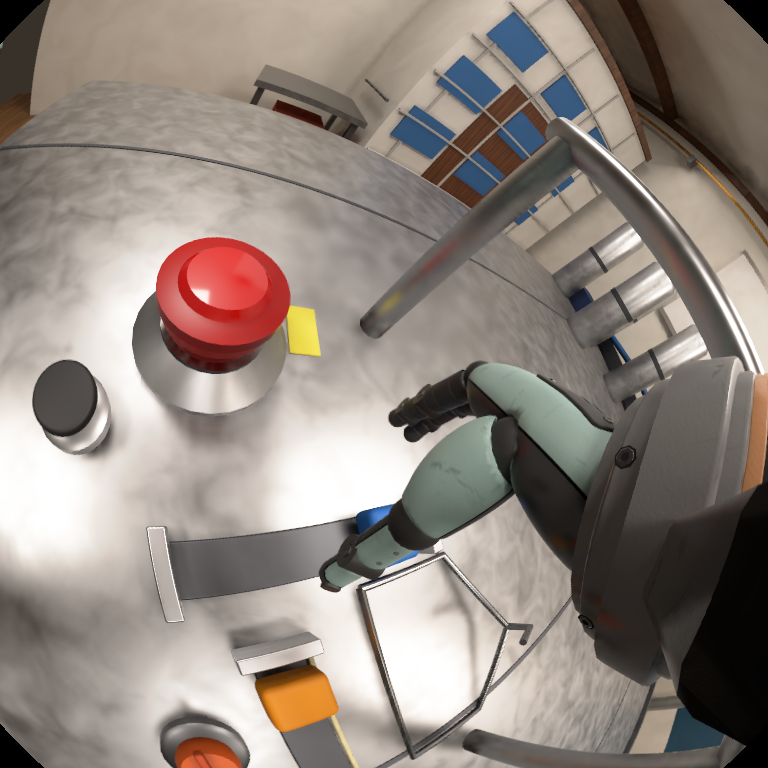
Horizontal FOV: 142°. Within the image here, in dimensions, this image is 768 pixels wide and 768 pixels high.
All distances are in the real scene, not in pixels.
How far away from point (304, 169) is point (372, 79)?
200.2cm

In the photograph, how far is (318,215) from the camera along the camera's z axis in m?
0.486

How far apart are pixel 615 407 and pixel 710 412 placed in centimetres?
182.4

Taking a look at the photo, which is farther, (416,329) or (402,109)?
(402,109)

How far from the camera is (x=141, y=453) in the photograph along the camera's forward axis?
0.660 ft

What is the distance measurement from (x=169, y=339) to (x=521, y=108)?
2.213 m

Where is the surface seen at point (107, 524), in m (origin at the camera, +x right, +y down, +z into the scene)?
(-0.220, 0.112, 0.158)

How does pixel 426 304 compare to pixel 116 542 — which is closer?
pixel 116 542

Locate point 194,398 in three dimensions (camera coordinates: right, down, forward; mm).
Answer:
(-168, 13, 238)

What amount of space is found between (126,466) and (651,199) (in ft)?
1.522

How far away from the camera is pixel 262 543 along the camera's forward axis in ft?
0.743

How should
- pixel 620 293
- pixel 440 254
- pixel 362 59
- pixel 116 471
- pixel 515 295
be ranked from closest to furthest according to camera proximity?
pixel 116 471
pixel 440 254
pixel 515 295
pixel 620 293
pixel 362 59

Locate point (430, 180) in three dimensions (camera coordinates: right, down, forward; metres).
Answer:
(0.314, -1.376, 1.762)

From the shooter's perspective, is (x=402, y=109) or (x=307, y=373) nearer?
(x=307, y=373)

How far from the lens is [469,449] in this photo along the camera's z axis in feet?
0.246

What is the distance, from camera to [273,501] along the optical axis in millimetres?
257

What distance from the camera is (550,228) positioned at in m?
2.349

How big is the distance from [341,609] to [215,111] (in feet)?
3.211

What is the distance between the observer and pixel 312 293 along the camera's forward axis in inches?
15.63

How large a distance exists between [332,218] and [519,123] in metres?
1.865

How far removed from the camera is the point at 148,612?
0.145m

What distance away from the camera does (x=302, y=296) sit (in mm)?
384

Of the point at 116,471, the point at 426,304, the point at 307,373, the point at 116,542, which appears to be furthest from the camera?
the point at 426,304
